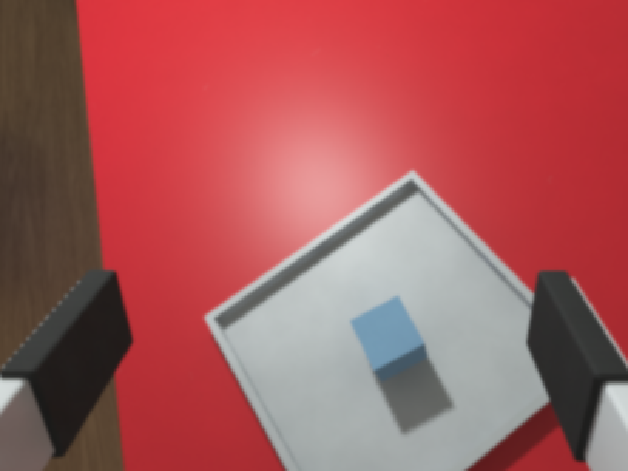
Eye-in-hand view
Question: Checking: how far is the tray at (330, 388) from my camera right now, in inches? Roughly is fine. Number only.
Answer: 17

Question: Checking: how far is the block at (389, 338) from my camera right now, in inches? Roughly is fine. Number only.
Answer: 16

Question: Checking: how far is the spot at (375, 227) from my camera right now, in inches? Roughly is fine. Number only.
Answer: 20

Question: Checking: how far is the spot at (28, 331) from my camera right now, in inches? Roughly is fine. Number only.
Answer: 57

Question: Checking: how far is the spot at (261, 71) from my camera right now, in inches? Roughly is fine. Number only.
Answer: 25

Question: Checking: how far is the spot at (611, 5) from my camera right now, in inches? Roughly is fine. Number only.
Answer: 22

